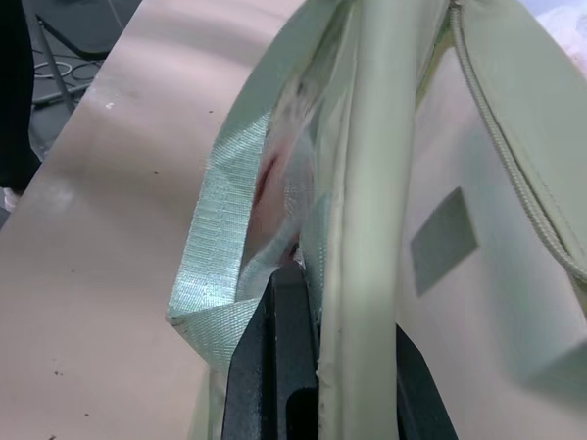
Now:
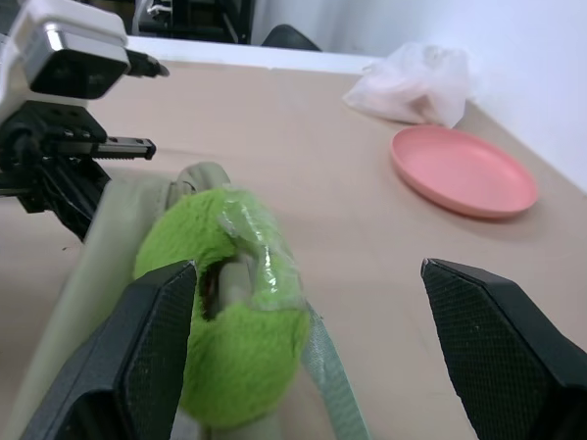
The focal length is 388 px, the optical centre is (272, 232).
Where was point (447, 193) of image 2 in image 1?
hidden
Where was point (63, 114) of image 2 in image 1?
out of view
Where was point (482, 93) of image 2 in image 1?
out of view
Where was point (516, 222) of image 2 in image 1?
out of view
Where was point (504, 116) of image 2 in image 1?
out of view
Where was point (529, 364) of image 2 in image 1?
on the gripper
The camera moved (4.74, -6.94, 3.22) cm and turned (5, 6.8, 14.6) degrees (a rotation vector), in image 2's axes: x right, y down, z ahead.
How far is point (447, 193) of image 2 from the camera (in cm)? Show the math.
Same point in image 1: hidden, so can't triangulate
Depth: about 47.4 cm
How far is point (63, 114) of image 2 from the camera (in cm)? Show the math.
Same point in image 1: out of view, so can't triangulate
Depth: about 21.2 cm
